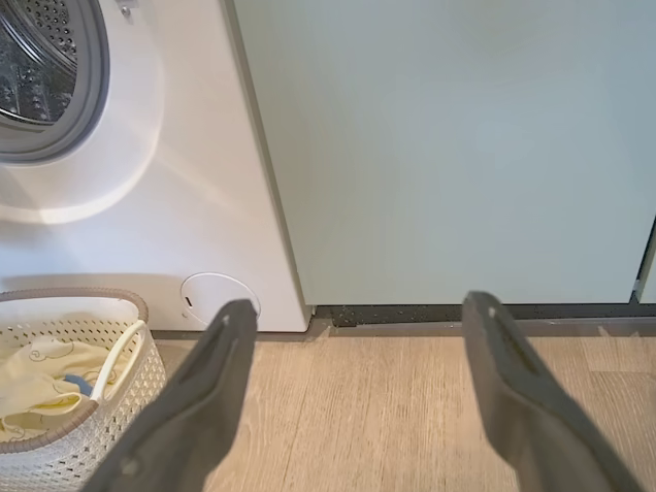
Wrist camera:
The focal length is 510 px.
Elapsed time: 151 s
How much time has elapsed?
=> The elapsed time is 151 seconds.
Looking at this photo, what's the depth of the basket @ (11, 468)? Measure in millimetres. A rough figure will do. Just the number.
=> 539
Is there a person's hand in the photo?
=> No, there is no hand in view.
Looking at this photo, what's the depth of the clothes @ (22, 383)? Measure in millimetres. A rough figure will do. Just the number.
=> 597
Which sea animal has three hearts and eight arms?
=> An octopus
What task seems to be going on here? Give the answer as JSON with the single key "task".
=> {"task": "doing laundry"}
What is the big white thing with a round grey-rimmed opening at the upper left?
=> A front-loading washing machine
